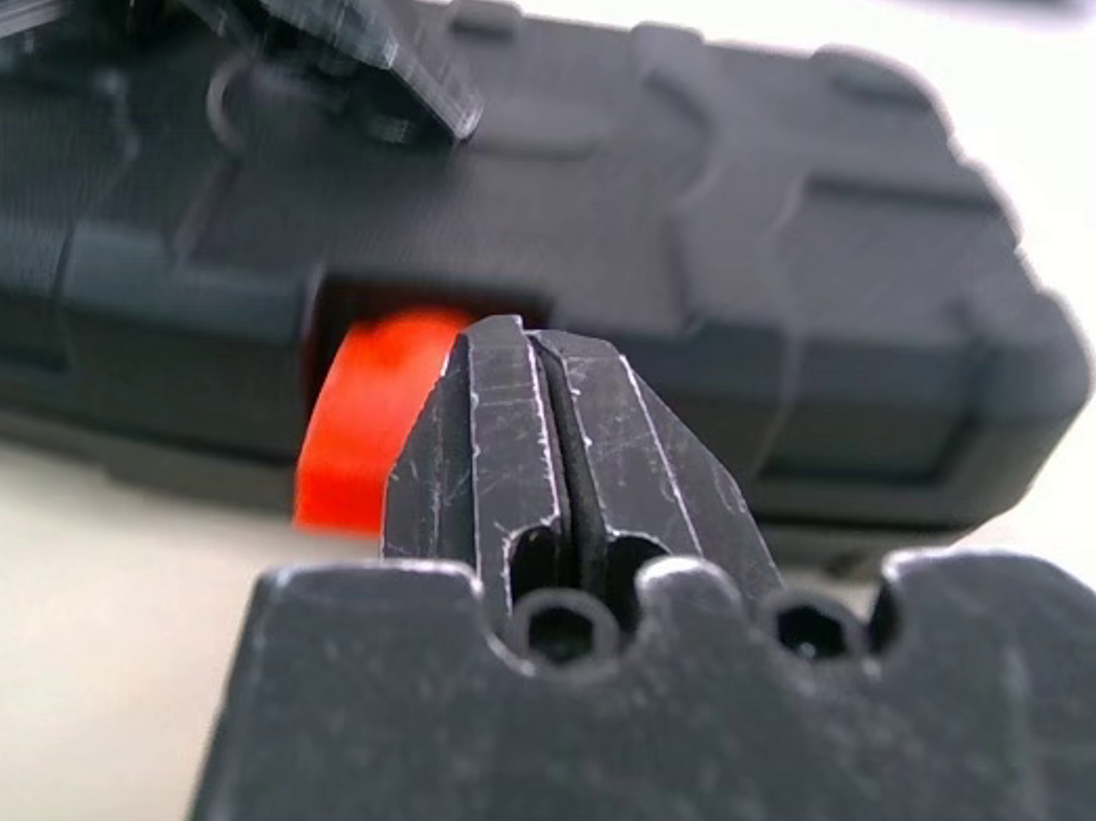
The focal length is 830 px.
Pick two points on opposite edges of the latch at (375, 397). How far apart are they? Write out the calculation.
True span ≈ 3.6 cm
Edge pixels: (319, 532), (412, 312)
Span in the image = √((412 - 319)² + (532 - 312)²) = 239 px
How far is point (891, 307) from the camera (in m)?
0.138
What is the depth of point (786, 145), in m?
0.171
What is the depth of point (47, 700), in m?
0.138
